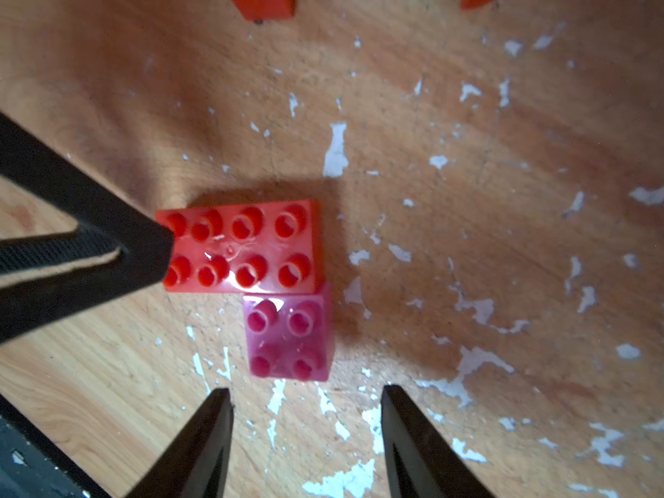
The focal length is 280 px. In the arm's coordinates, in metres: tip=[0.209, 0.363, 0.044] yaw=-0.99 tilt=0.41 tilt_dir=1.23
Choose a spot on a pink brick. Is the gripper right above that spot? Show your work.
Pink brick: pixel (289, 341)
Spot straight below the gripper: (313, 387)
Gap right in the image ≈ -0.009 m
Gap up in the image ≈ 0.015 m
Image right, in the arm's axes = (cos(yaw), sin(yaw)) = (cos(-0.99), sin(-0.99)) = (0.549, -0.836)
Image up, in the arm's axes = (-sin(yaw), cos(yaw)) = (0.836, 0.549)
Move = gap right * image right + gap up * image up = -0.009 * (0.549, -0.836) + 0.015 * (0.836, 0.549) = (0.008, 0.016) m
Goal = tip + move = (0.209, 0.363) + (0.008, 0.016) = (0.217, 0.379) m
Distance to move = sqrt(0.008^2 + 0.016^2) = 0.018 m
Lined up (within 0.02 m)? 0.018 < 0.02, so yes
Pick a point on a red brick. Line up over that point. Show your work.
Red brick: pixel (244, 247)
Spot straight below the gripper: (313, 387)
Gap right in the image ≈ -0.027 m
Gap up in the image ≈ 0.046 m
Image right, in the arm's axes = (cos(yaw), sin(yaw)) = (cos(-0.99), sin(-0.99)) = (0.549, -0.836)
Image up, in the arm's axes = (-sin(yaw), cos(yaw)) = (0.836, 0.549)
Move = gap right * image right + gap up * image up = -0.027 * (0.549, -0.836) + 0.046 * (0.836, 0.549) = (0.024, 0.048) m
Goal = tip + move = (0.209, 0.363) + (0.024, 0.048) = (0.233, 0.411) m
Distance to move = sqrt(0.024^2 + 0.048^2) = 0.054 m
Lined up to begin with (within 0.02 m)? 0.054 >= 0.02, so no
